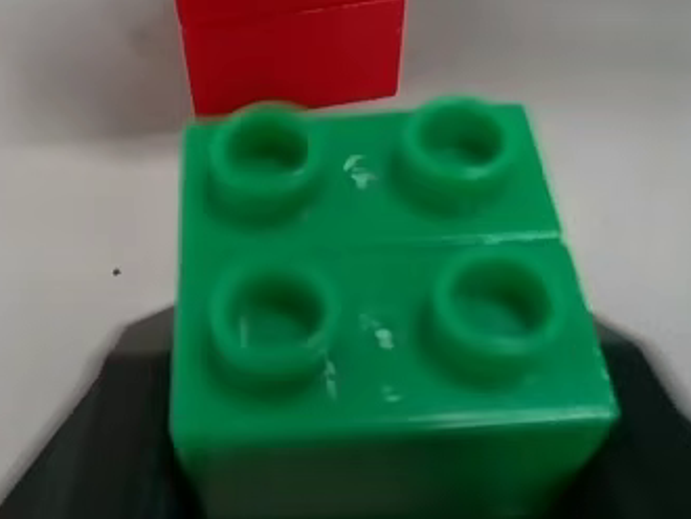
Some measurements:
<question>Kindly provide the distance between the surface at (239, 310) and the surface at (476, 419).</question>
<answer>2.0 cm</answer>
<question>Relative to the surface at (597, 423), how far back does the surface at (135, 164) sit?</question>
<answer>5.4 cm</answer>
<question>At what distance from the camera does the surface at (306, 440) appear?</question>
<answer>6.2 cm</answer>
<question>Distance of the surface at (354, 107) relative to the surface at (597, 423)?</question>
<answer>7.1 cm</answer>
